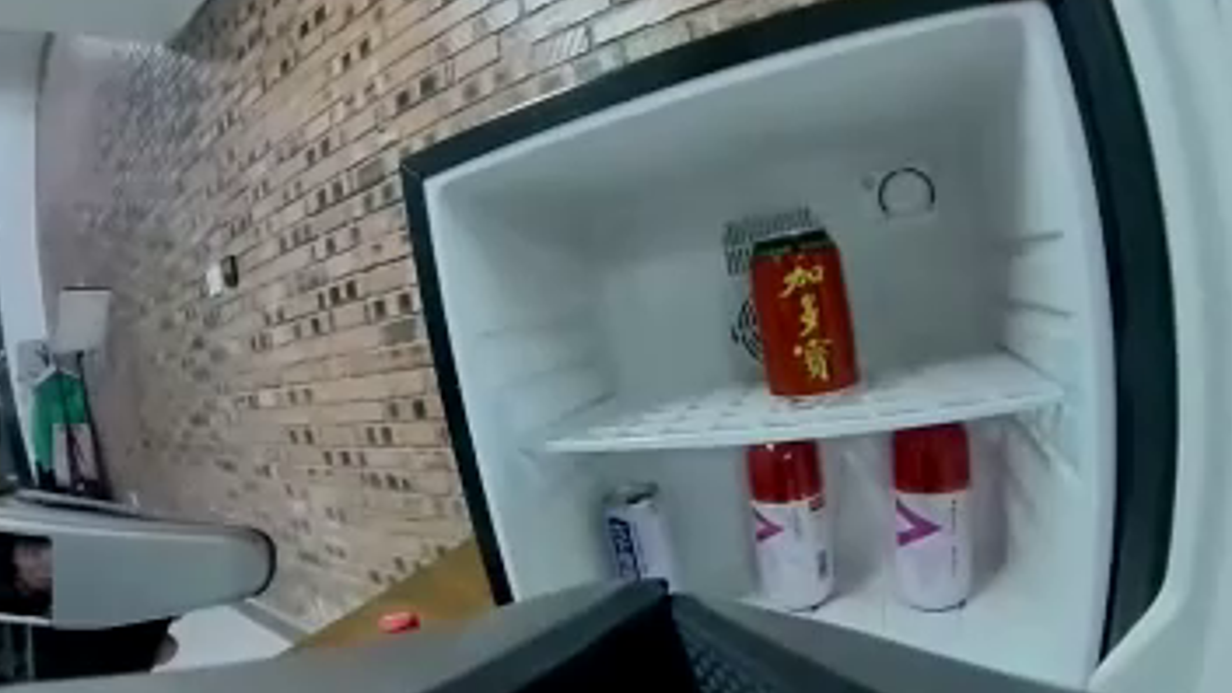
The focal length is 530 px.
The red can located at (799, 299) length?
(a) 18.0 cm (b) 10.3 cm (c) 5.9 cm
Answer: b
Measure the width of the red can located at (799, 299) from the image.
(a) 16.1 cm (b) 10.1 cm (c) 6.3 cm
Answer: c
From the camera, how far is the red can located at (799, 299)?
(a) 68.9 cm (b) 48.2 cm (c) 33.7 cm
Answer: c
